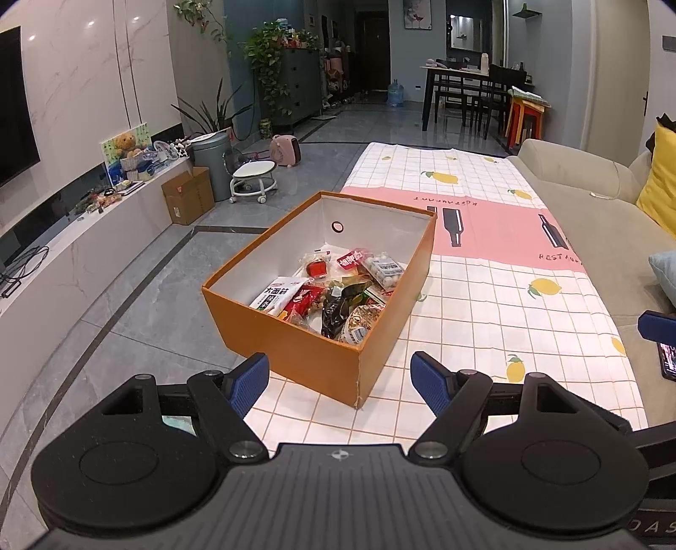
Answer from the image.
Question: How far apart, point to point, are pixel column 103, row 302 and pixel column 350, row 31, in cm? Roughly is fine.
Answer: 597 centimetres.

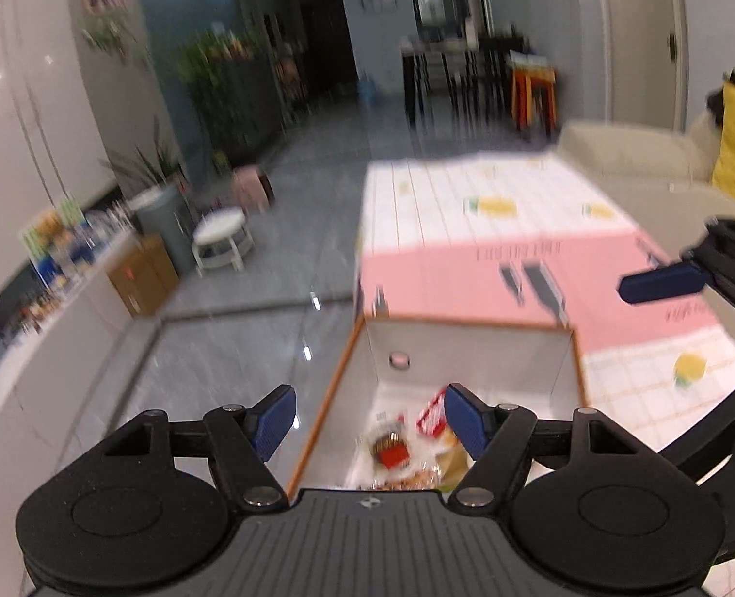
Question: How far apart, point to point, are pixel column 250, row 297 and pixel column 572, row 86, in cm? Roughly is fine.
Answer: 259 centimetres.

